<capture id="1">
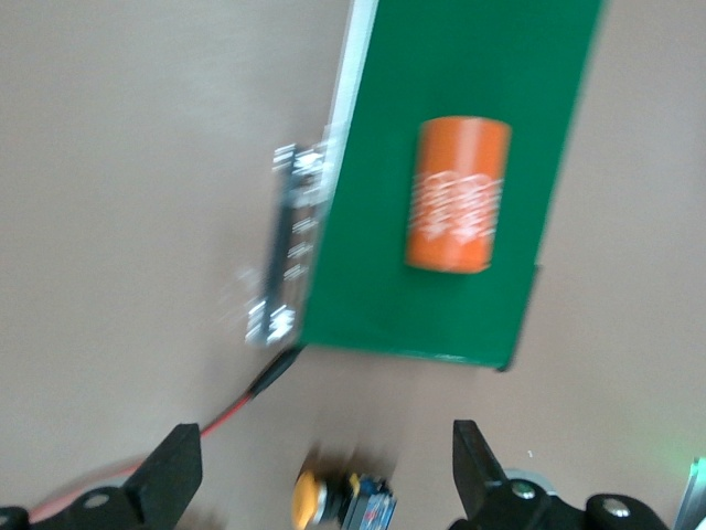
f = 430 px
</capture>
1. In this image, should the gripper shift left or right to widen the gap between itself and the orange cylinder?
Left
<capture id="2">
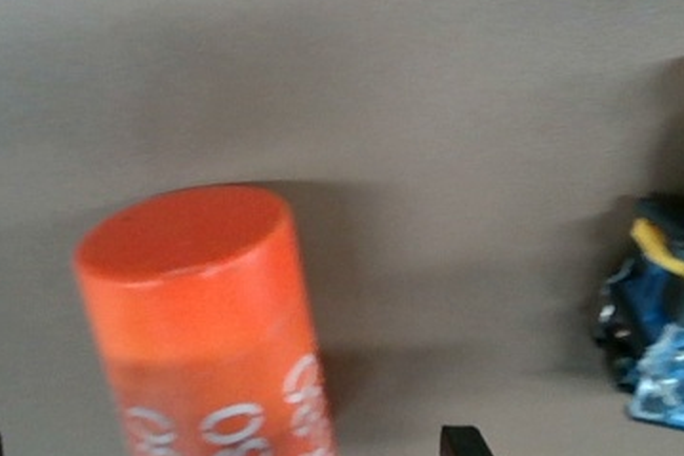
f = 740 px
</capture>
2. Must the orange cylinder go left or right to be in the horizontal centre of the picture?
Right
